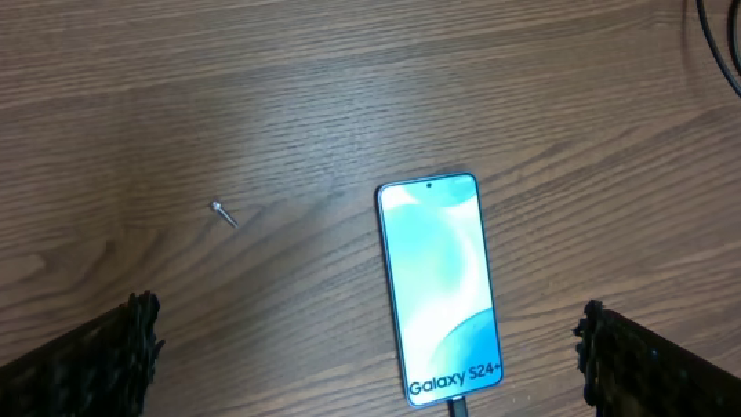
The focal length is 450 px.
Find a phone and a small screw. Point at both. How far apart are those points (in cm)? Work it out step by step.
Phone: at (428, 207), depth ≈ 31.5 cm
Small screw: at (215, 203), depth ≈ 29.0 cm
Offset across the image ≈ 14.1 cm
Depth offset = 31.5 - 29.0 = 2.5 cm
Straight-line distance = sqrt(offset across the image^2 + depth offset^2) = sqrt(14.1^2 + 2.5^2) = 14.3 cm
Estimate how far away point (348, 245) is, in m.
0.311
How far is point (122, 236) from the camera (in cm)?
27.6
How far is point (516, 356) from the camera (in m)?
0.340
